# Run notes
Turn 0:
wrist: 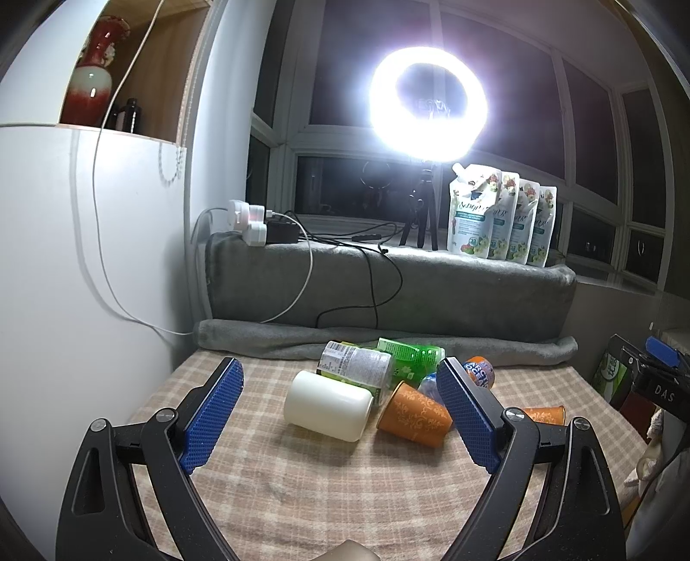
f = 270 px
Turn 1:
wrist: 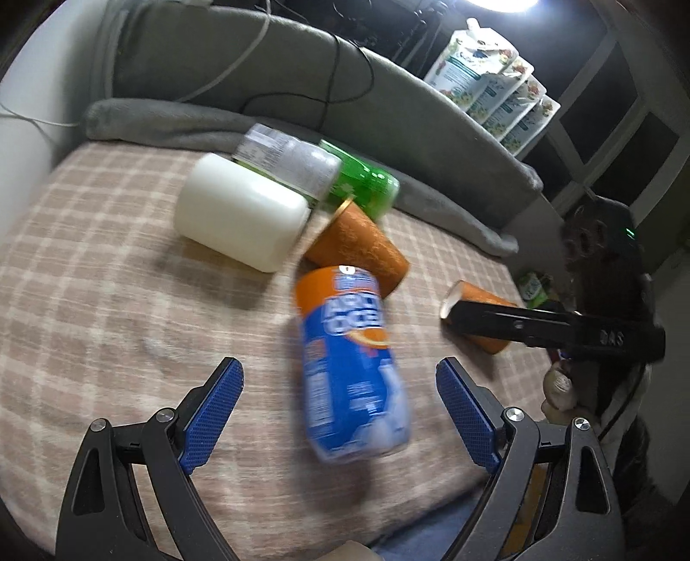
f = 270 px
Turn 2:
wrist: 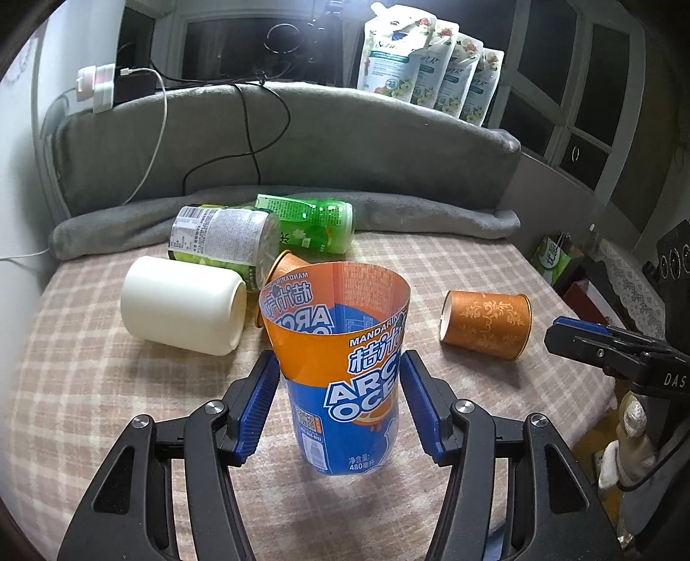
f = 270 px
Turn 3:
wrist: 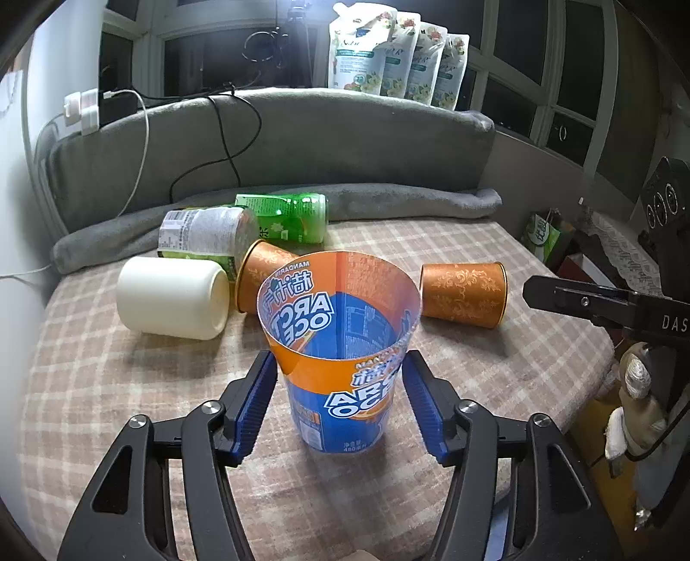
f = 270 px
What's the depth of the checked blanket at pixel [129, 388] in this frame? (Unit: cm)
16.5
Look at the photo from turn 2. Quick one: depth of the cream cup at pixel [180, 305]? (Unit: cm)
16.4
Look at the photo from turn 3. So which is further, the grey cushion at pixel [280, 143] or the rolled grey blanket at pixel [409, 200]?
rolled grey blanket
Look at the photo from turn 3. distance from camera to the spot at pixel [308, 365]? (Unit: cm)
9.0
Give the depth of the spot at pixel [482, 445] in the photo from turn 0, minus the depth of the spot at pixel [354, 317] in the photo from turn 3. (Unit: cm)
-7.7
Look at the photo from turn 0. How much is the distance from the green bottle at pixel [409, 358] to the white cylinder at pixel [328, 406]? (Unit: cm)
17.1
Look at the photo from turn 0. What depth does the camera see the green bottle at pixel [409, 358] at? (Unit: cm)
39.7
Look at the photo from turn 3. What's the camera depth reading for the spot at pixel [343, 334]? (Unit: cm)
14.8
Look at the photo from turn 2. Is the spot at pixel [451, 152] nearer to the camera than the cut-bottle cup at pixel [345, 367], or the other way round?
cut-bottle cup at pixel [345, 367]
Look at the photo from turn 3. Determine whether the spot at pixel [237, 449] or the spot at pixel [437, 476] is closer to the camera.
spot at pixel [237, 449]
